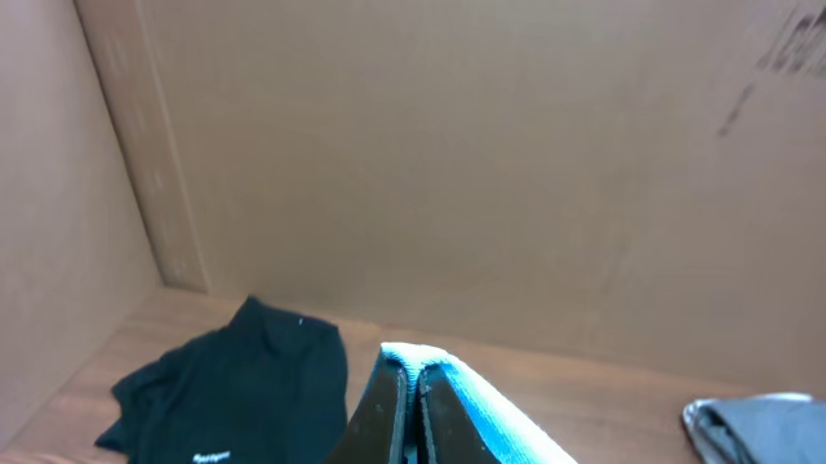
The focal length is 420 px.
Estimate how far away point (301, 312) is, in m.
0.923
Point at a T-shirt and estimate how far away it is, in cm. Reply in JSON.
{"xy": [234, 401], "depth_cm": 69.3}
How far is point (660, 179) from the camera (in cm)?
67.6
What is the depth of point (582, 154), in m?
0.661
